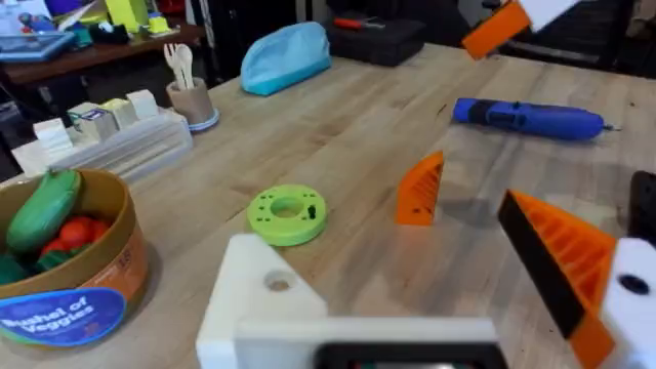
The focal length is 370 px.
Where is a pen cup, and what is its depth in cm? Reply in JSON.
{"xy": [190, 100], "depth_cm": 57.4}
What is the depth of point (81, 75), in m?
1.295
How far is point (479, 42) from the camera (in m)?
0.318
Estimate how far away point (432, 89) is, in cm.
71.6
